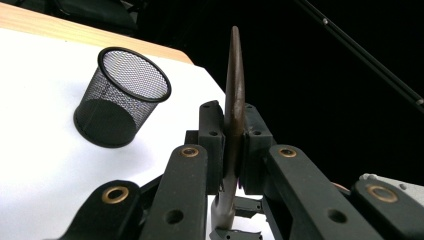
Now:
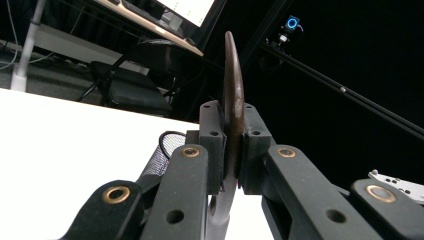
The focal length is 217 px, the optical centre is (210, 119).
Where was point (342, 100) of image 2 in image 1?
[322, 33]
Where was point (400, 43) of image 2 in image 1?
out of view
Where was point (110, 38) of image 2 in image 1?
out of view
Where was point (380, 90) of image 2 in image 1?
[361, 25]
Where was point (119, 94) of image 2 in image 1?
[69, 2]
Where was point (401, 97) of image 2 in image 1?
[379, 35]
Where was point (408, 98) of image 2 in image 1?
[385, 36]
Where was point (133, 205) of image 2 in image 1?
on the gripper
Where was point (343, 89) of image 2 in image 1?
[325, 21]
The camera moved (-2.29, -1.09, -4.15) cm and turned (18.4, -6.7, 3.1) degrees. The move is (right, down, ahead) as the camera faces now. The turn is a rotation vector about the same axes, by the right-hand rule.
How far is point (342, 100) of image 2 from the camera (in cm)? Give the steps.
Same point in image 1: (322, 33)
Lens distortion: small
Without the rotation = (322, 33) rotated by (-18.4, 6.7, -3.1) degrees = (343, 97)
Parallax in y = 97 − 100 = -3 px, too small to triangulate
Depth by eye ≈ 111.9 cm
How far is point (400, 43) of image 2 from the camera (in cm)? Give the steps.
Same point in image 1: out of view, so can't triangulate
Depth by eye ≈ 99.3 cm
